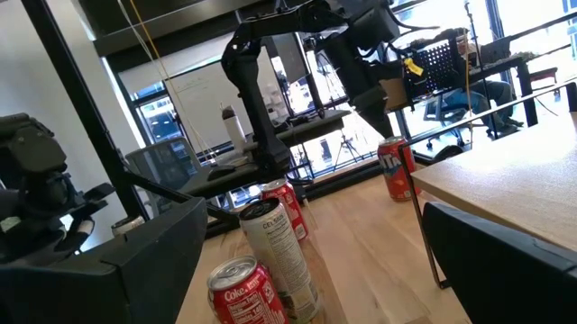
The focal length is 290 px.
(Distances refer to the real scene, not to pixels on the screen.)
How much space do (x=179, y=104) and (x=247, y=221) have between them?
3.419 meters

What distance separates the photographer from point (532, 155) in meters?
0.260

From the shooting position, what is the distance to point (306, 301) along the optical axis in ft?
1.194

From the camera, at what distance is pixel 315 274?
1.506 ft

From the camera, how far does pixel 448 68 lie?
2.341m

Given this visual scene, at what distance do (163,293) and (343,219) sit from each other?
557 millimetres

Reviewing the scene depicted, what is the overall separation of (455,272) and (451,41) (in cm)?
268.0

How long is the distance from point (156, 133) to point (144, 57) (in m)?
0.897

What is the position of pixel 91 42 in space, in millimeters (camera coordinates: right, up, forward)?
(-2199, 1304, 3148)

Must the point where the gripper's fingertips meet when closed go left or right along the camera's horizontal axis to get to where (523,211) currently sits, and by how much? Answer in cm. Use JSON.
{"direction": "right", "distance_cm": 13.8}

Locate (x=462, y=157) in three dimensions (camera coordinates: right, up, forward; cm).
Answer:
(17.9, 0.6, 31.2)

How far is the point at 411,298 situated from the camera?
0.348m

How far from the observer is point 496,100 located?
3.058 metres

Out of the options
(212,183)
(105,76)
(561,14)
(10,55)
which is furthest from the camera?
(561,14)

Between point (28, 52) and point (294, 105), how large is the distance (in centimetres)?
251.8

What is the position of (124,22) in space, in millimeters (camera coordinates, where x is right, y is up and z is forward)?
(-1922, 1588, 3294)

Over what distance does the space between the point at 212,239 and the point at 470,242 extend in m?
0.753

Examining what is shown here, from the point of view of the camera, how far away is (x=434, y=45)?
230.1cm

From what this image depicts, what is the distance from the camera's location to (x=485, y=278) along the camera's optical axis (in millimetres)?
80

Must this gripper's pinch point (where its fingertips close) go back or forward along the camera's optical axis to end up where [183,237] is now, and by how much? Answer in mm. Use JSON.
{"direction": "back", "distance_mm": 23}

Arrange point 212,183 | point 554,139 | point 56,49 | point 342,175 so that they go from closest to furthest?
1. point 554,139
2. point 56,49
3. point 342,175
4. point 212,183

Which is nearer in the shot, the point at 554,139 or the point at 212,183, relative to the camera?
the point at 554,139

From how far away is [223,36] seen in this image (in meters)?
3.466

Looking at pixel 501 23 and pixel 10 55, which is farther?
pixel 501 23

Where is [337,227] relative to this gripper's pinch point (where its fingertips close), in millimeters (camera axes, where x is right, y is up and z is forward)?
(75, -109, 476)

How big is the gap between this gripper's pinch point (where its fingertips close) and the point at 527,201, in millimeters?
175
